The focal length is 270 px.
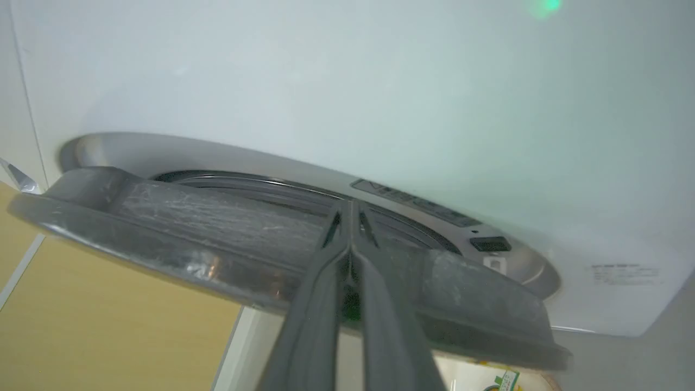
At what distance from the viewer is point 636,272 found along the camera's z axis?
133mm

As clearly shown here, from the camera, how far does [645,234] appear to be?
106 mm
